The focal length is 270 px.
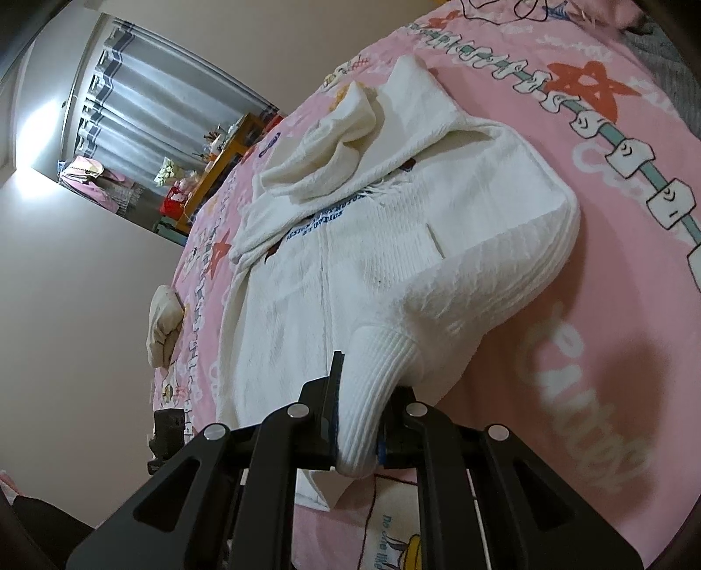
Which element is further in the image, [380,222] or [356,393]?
[380,222]

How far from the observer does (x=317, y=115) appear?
64.9 cm

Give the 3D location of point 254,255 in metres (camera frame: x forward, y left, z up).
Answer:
(0.503, 0.187, 0.069)

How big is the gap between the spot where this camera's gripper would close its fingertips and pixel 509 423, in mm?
135

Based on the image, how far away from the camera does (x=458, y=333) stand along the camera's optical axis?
11.7 centimetres

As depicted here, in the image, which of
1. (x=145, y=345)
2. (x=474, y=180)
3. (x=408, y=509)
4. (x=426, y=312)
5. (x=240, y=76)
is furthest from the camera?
(x=145, y=345)

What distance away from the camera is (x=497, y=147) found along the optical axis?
232 mm

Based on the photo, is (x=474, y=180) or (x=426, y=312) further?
(x=474, y=180)

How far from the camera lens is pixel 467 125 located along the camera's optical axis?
0.249 meters

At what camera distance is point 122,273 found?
1.439 metres

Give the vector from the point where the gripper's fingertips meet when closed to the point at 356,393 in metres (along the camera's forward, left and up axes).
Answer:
(-0.048, -0.001, 0.004)

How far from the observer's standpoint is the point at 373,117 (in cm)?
37.3

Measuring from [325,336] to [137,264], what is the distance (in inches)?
80.08

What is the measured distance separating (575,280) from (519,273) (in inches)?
4.07

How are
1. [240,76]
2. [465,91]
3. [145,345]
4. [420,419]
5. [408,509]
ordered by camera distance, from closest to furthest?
[420,419], [408,509], [465,91], [240,76], [145,345]

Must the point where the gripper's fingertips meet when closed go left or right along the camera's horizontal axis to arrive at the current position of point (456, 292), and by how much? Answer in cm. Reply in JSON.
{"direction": "right", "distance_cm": 4.7}

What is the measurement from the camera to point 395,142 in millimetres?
336

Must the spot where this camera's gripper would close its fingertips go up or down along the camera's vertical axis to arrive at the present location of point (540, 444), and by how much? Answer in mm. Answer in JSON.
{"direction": "down", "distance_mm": 74}

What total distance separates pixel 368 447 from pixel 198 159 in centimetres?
270.7

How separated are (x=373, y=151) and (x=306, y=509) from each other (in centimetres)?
48.2

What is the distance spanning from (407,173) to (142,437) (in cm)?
198.9

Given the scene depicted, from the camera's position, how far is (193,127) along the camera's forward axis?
1.755m

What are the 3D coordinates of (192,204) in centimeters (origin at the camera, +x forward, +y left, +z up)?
(188.0, 130.6, 71.7)

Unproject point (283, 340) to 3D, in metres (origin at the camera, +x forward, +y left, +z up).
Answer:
(0.365, 0.093, -0.069)

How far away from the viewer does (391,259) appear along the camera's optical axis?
28.4 cm

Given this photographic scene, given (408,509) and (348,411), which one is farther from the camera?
(408,509)

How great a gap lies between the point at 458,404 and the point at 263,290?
1.200ft
